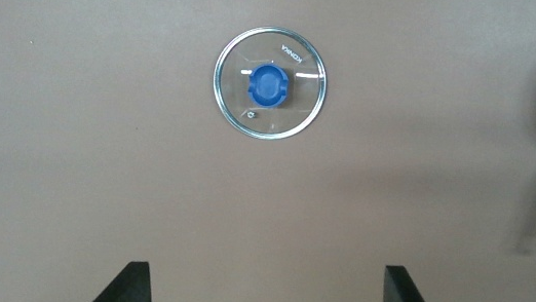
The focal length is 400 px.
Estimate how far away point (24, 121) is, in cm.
63.7
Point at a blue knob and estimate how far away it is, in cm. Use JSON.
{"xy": [267, 79], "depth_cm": 56.1}
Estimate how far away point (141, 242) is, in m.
0.676
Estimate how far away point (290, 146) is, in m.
0.638
